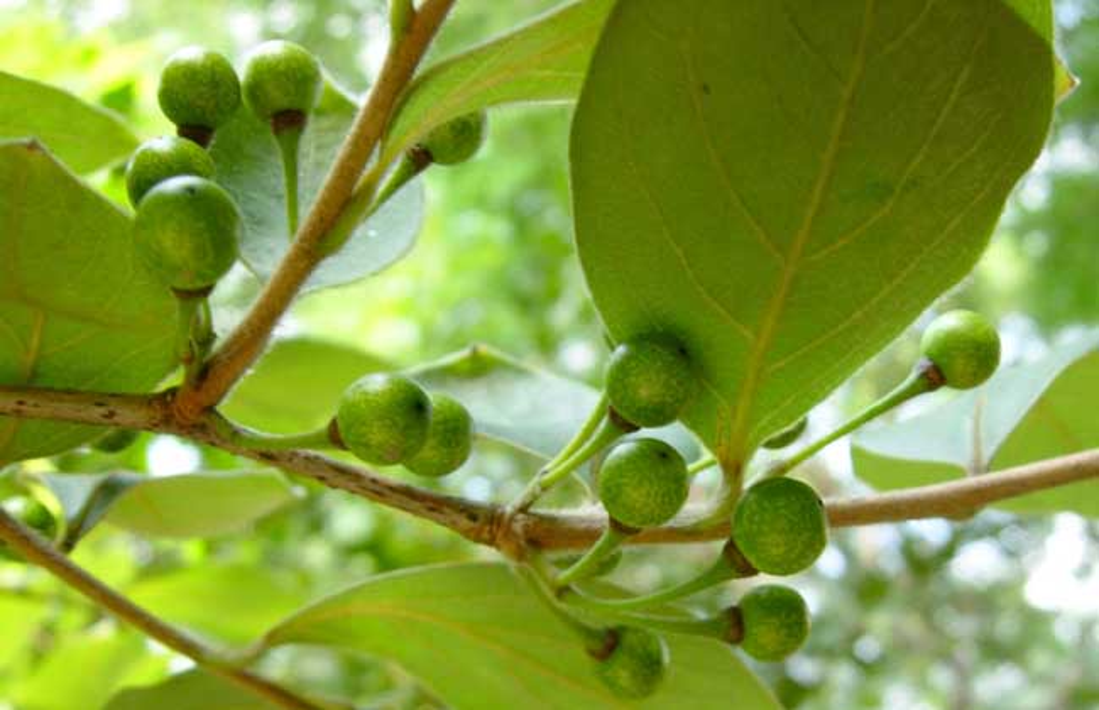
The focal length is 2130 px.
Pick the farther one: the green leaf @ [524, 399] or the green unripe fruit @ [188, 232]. The green leaf is deeper.
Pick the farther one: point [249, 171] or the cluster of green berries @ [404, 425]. Point [249, 171] is deeper.
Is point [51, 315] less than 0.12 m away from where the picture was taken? No
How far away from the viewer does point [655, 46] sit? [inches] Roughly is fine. Somewhere near 6 in.
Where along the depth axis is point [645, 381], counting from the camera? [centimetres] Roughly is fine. 16 cm from the camera.
